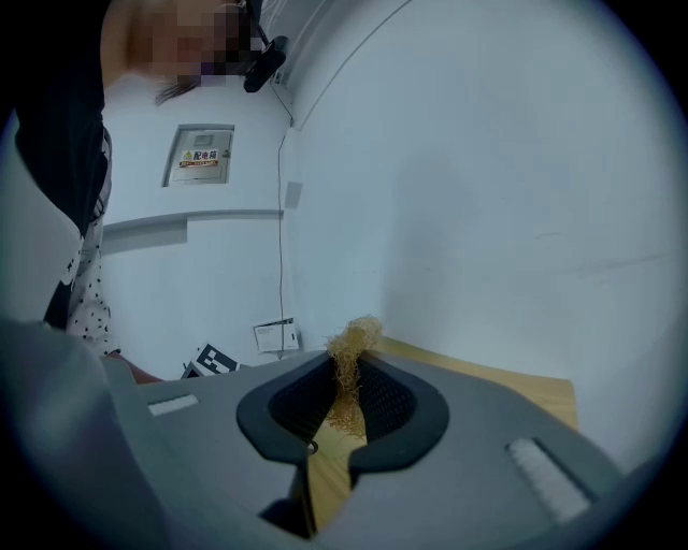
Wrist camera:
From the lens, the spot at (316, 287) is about 38.1in away.
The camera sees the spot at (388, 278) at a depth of 21.8in.
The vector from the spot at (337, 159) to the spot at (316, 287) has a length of 28.0in.
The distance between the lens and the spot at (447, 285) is 15.3in.
